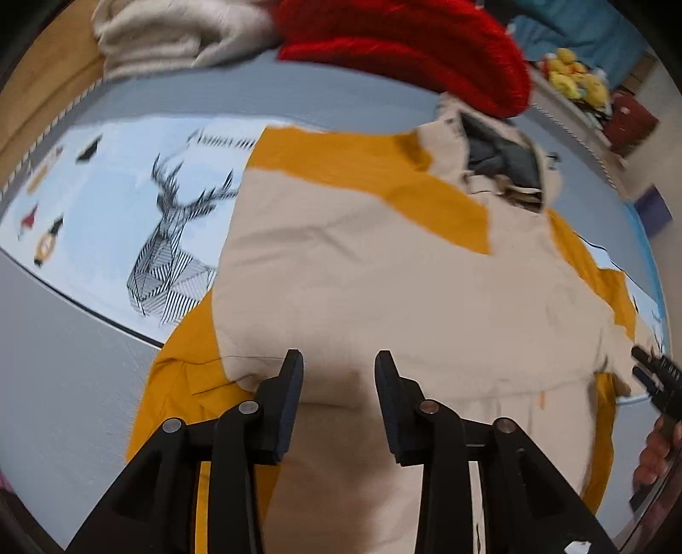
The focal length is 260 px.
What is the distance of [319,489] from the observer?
0.145 m

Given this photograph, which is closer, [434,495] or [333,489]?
[434,495]

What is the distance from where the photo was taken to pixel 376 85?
0.381 meters

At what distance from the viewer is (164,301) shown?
188 mm

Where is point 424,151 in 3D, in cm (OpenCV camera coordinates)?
(9.7, -15.5, 25.7)

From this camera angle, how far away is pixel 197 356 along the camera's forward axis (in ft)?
0.524

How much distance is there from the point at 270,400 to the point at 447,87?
0.608m

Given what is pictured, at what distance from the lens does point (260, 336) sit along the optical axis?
0.173 m

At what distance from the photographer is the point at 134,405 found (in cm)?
14.9

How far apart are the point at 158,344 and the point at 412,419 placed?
7.84 inches

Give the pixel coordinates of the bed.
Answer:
(64, 350)

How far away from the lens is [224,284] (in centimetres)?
18.0

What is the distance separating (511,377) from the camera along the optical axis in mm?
199

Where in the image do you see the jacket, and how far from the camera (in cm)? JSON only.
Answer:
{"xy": [384, 273], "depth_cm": 21.4}

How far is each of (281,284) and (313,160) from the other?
0.124 meters

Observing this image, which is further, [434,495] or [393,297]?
[393,297]

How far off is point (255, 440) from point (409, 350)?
156 mm

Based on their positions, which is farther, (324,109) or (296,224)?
(324,109)

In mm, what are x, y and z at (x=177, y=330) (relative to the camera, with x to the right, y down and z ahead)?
(-119, 31, 163)
